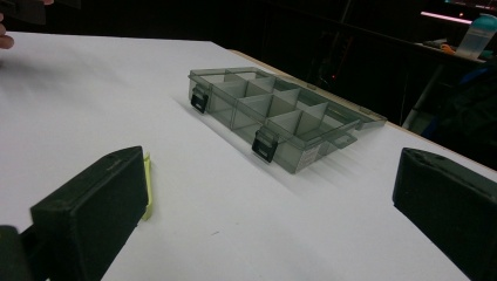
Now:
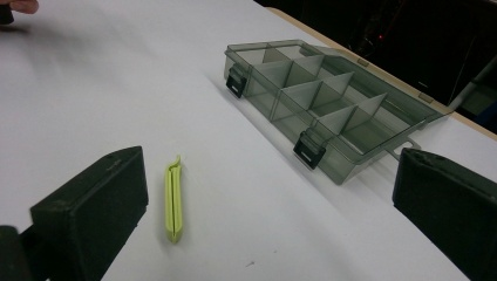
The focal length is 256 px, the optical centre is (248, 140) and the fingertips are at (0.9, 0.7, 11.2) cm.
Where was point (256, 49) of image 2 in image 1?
[216, 74]
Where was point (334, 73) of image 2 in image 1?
[284, 90]
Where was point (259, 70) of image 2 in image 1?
[218, 87]
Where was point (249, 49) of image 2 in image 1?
[210, 74]
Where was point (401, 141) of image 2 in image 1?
[340, 134]
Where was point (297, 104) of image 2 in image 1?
[251, 109]
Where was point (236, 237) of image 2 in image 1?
[202, 213]
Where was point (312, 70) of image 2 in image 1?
[266, 89]
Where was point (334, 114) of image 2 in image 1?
[283, 116]
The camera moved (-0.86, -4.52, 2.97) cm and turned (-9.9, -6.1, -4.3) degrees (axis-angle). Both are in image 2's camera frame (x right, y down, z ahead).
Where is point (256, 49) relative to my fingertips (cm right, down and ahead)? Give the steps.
Match in image 1: (216, 74)
Lens distortion: small
With the camera's turn undone = (216, 74) rotated by (9.9, 6.1, 4.3) degrees = (249, 23)
Parallax in y = 23 - 49 = -26 px
Pixels from centre = 23 - 140 = -117 px
Depth = (focal length × move down - pixels from centre × move ahead) / parallax = (256 × (-4.52) - (-117) × 2.97) / (-26) = (-1157.12 - (-347.49)) / (-26) = -809.63 / (-26) = 31.1 cm
Right of the camera = (x - centre x) × depth / focal length = (256 - 248) × 31.1 / 256 = 1.0 cm
Down from the camera = (y - centre y) × depth / focal length = (49 - 140) × 31.1 / 256 = -11.1 cm
Offset = (right, down, depth) - fingertips = (1.0, -11.1, 31.1) - (0.9, 0.7, 11.2) = (0.1, -11.8, 19.9) cm
Between the fingers? no
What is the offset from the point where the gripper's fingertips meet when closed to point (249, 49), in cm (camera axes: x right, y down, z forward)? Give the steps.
Match in image 1: (210, 74)
Lens distortion: small
With the camera's turn undone = (210, 74) rotated by (9.9, 6.1, 4.3) degrees = (243, 23)
Parallax in y = 23 - 49 = -26 px
Pixels from centre = 23 - 140 = -117 px
Depth = (focal length × move down - pixels from centre × move ahead) / parallax = (256 × (-4.52) - (-117) × 2.97) / (-26) = (-1157.12 - (-347.49)) / (-26) = -809.63 / (-26) = 31.1 cm
Right of the camera = (x - centre x) × depth / focal length = (249 - 248) × 31.1 / 256 = 0.1 cm
Down from the camera = (y - centre y) × depth / focal length = (49 - 140) × 31.1 / 256 = -11.1 cm
Offset = (right, down, depth) - fingertips = (0.1, -11.1, 31.1) - (0.9, 0.7, 11.2) = (-0.8, -11.8, 19.9) cm
Between the fingers? no
